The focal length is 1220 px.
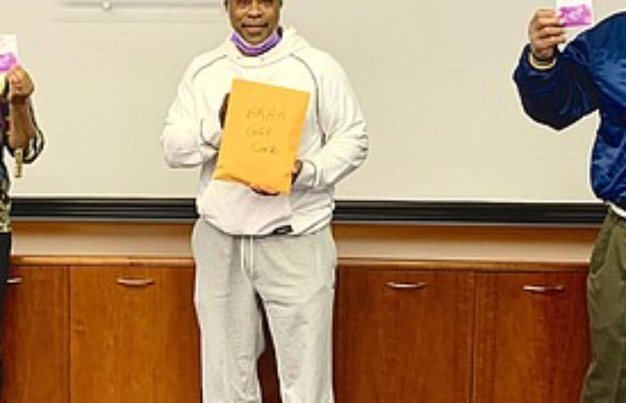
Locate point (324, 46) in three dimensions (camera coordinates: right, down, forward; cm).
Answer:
(4, -58, 457)

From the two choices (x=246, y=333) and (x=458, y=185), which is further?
(x=458, y=185)

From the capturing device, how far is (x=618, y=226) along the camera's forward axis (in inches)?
143

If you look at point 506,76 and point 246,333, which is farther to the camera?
point 506,76

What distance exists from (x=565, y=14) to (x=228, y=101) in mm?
956

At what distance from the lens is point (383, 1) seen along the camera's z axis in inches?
179

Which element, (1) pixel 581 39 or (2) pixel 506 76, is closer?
(1) pixel 581 39

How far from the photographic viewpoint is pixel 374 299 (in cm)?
409

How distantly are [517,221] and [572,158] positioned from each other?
308mm

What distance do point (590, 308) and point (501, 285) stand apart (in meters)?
0.41

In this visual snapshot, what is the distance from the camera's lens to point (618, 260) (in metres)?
3.61

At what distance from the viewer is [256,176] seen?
3464mm

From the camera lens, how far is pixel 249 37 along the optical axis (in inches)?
141

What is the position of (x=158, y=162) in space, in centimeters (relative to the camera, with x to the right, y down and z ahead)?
(-59, -15, 459)

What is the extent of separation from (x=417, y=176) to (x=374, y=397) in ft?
3.03

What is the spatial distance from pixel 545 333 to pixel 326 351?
818 mm

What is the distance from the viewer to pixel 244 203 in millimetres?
3613

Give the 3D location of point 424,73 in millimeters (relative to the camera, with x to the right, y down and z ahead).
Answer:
(409, -475, 4598)

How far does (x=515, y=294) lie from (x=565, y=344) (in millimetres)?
235

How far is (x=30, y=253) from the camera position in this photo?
4015mm

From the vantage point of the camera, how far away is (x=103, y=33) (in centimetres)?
450
